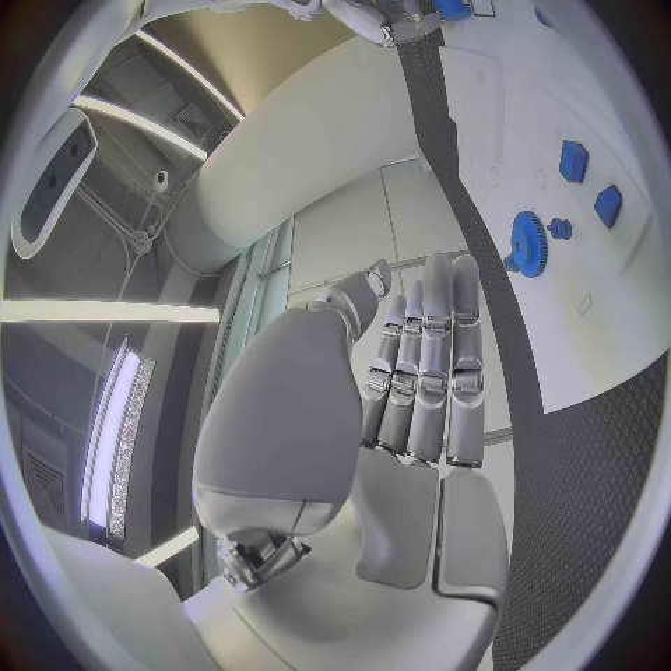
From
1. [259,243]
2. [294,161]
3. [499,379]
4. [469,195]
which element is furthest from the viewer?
[259,243]

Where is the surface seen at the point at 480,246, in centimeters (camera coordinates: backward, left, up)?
(-31.6, -29.9, 15.3)

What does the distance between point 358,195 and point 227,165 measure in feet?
3.537

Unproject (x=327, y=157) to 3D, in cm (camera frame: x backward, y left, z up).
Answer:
(-105.0, 7.6, 96.9)

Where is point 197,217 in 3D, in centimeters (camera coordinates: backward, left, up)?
(-121.5, 119.8, 81.4)

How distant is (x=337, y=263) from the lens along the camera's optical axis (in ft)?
4.388

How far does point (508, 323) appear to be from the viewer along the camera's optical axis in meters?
0.246

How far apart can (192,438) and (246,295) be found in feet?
3.351

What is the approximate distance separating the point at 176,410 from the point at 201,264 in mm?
1148

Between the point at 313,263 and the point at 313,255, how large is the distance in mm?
70

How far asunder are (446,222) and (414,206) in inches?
10.71

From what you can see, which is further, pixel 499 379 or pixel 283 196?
pixel 283 196

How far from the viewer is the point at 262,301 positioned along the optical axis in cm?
152.4

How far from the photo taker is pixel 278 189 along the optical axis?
118.8 cm

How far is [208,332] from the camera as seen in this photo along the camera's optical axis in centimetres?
132.2

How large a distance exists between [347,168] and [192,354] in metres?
1.706

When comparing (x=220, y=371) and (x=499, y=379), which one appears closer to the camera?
(x=499, y=379)

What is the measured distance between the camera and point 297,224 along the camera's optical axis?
165.8cm

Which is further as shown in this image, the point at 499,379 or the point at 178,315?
the point at 178,315

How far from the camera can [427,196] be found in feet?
3.978

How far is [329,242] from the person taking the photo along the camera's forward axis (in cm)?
142.9

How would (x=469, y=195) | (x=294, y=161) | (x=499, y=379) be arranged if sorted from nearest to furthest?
1. (x=469, y=195)
2. (x=499, y=379)
3. (x=294, y=161)

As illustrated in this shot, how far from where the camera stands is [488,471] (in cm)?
68.3
